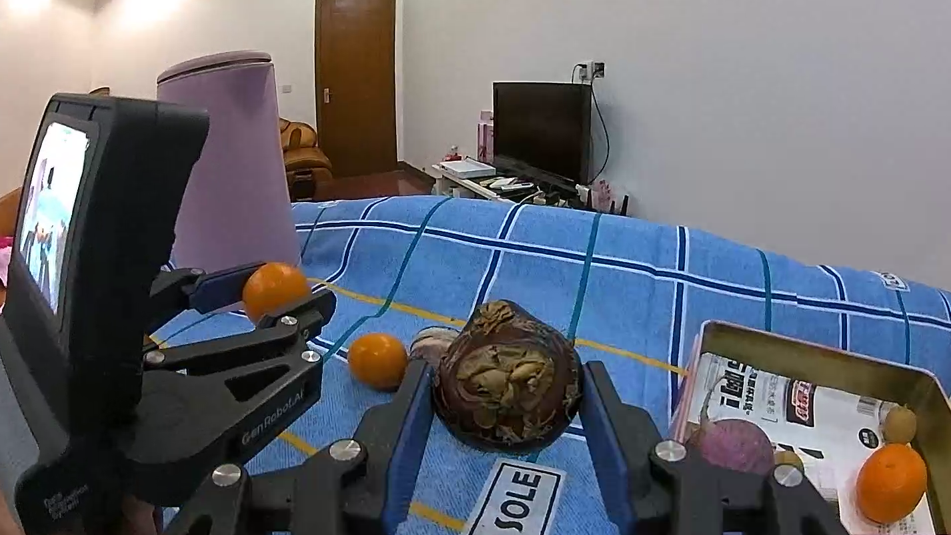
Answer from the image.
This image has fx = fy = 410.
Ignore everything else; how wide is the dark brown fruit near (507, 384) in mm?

Approximately 43 mm

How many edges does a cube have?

A cube has twelve edges.

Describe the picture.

A gripper holds a dark round fruit above a blue striped cloth, with small orange fruits, an open box of produce, and a room with a screen and a door behind.

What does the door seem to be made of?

The door seems to be made of wood.

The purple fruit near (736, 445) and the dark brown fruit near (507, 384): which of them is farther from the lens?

The purple fruit

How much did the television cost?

Can't tell from a photo.

